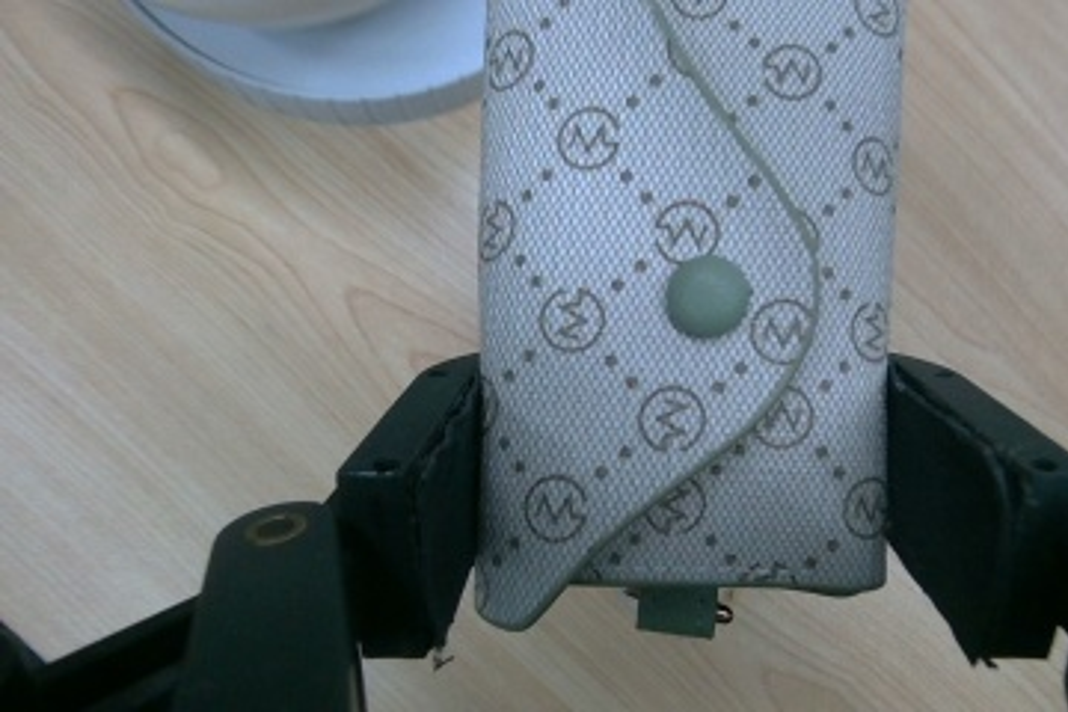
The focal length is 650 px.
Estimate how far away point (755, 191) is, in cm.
8.2
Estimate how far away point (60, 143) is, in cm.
20.0
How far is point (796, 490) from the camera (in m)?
0.084
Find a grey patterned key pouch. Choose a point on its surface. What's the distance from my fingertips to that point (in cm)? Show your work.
Where the fingertips would meet: at (679, 393), depth ≈ 11.2 cm
Grey patterned key pouch: at (692, 117), depth ≈ 8.2 cm
Ahead = object depth - fingertip depth = 8.2 - 11.2 = -3.0 cm
Right of the fingertips ≈ -0.1 cm
Down from the fingertips ≈ -3.7 cm
Distance = √(ahead² + right² + down²) = √((-3.0)² + (-0.1)² + (-3.7)²) = 4.8 cm
